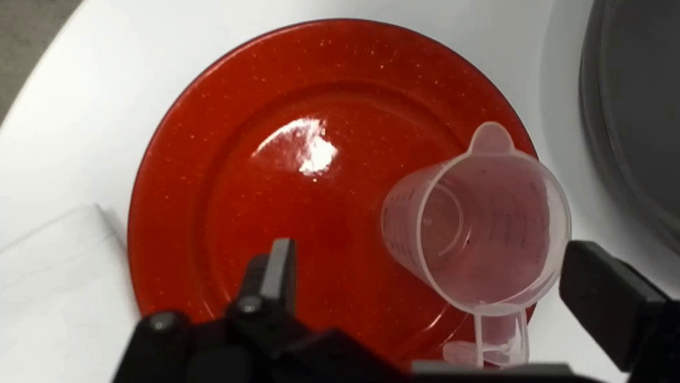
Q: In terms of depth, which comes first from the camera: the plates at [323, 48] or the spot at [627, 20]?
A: Going with the plates at [323, 48].
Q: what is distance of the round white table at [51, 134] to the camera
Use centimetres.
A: 30.0 cm, roughly.
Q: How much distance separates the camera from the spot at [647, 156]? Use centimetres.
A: Looks like 35.0 cm.
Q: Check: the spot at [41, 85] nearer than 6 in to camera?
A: no
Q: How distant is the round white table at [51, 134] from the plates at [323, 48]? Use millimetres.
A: That's roughly 176 mm.
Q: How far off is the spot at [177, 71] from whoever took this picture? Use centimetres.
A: About 31.0 cm.
